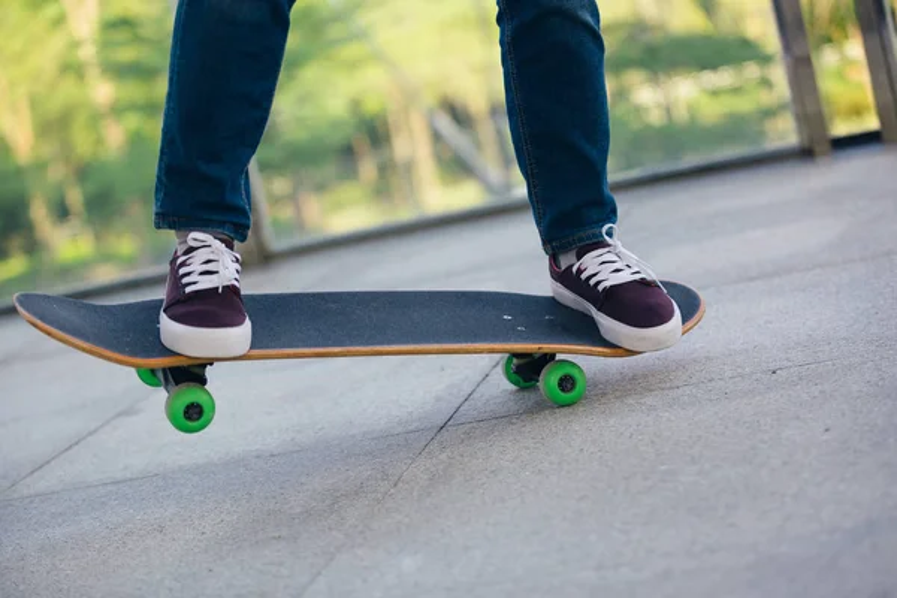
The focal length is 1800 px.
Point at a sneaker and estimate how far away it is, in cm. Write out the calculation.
Location: (616, 295)
Edges: (562, 254), (676, 341)
Apparent size = √((676 − 562)² + (341 − 254)²) = 143 px
Physical size ≈ 16.9 cm
Depth = focal length × physical size ÷ apparent size = 1800 × 16.9 ÷ 143 = 212.7 cm
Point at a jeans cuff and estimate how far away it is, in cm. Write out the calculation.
Location: (201, 226)
Edges: (153, 220), (248, 232)
Apparent size = √((248 − 153)² + (232 − 220)²) = 96 px
Physical size ≈ 10.9 cm
Depth = focal length × physical size ÷ apparent size = 1800 × 10.9 ÷ 96 = 204.4 cm
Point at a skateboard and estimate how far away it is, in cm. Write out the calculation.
Location: (349, 335)
Edges: (38, 329), (701, 317)
Apparent size = √((701 − 38)² + (329 − 317)²) = 663 px
Physical size ≈ 77.2 cm
Depth = focal length × physical size ÷ apparent size = 1800 × 77.2 ÷ 663 = 209.6 cm
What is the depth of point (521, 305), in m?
2.242
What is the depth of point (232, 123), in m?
1.989
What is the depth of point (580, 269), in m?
2.166
